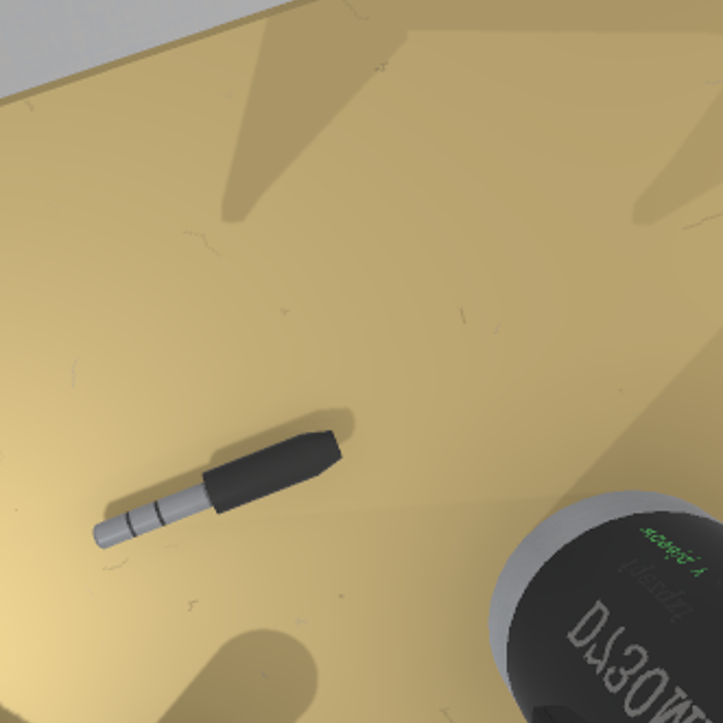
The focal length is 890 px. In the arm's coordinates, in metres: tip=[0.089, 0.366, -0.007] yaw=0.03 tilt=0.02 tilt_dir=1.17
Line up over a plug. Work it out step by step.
Plug: at (230, 486)
Spot straight below the gripper: (223, 501)
Gap right in the image ≈ 0.001 m
Gap up in the image ≈ 0.004 m
Image right, in the arm's axes = (cos(yaw), sin(yaw)) = (cos(0.03), sin(0.03)) = (1.000, 0.030)
Image up, in the arm's axes = (-sin(yaw), cos(yaw)) = (-0.030, 1.000)
Move = gap right × image right + gap up × image up = 0.001 × (1.000, 0.030) + 0.004 × (-0.030, 1.000) = (0.001, 0.004) m
Target = tip + move = (0.089, 0.366) + (0.001, 0.004) = (0.090, 0.370) m
Distance to move = √(0.001² + 0.004²) = 0.004 m
Lined up before the move (within 0.02 m)? 0.004 < 0.02, so yes
